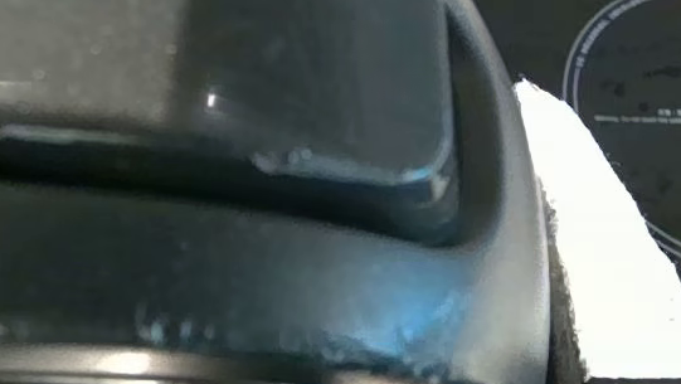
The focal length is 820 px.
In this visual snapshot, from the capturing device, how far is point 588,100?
459 mm

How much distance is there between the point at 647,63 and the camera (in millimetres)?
473

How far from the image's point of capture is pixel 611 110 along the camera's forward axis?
456mm

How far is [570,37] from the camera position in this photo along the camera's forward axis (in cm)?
48.1

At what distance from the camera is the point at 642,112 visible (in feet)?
1.497
